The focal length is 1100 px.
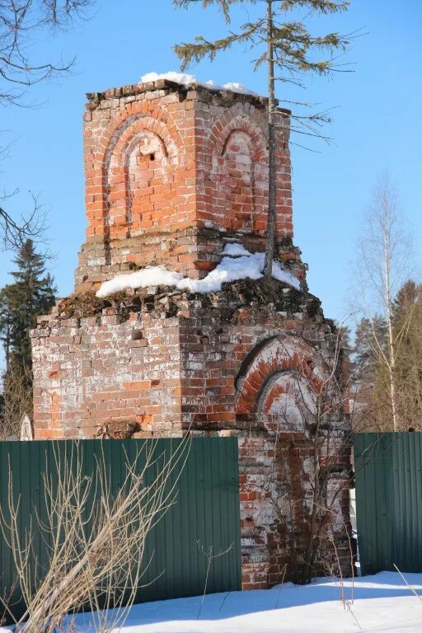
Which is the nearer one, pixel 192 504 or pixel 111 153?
pixel 192 504

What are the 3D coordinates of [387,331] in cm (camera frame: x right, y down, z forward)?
(454, 39, 2825)

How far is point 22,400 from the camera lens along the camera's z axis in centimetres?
2633

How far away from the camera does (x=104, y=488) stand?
31.2 ft

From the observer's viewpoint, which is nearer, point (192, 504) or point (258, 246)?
point (192, 504)

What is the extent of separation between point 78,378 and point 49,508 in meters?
2.56

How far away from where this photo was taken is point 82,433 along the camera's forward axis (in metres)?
11.3

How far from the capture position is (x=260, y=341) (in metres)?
11.2

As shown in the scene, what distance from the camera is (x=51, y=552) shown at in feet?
29.1

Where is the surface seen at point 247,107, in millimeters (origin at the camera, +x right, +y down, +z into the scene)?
(397, -2262, 11922)

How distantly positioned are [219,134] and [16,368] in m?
20.3

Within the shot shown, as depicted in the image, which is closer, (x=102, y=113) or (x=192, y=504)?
(x=192, y=504)

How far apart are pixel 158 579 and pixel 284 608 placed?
115cm

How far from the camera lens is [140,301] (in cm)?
1116

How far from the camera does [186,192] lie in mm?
11406

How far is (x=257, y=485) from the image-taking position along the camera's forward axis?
35.6 feet

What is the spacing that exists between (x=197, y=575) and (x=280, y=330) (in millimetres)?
2717

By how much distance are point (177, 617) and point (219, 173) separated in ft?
15.8

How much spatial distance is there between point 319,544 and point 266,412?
1.47m

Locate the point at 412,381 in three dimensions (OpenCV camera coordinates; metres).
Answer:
(5.22, 1.68, 28.52)

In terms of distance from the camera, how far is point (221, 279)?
11258mm
